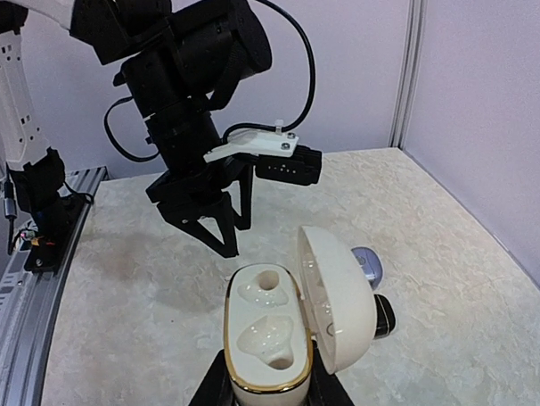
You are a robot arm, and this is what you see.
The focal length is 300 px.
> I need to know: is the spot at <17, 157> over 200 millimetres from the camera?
Yes.
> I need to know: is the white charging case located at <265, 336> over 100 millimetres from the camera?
No.
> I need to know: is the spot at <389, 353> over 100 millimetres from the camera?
Yes.
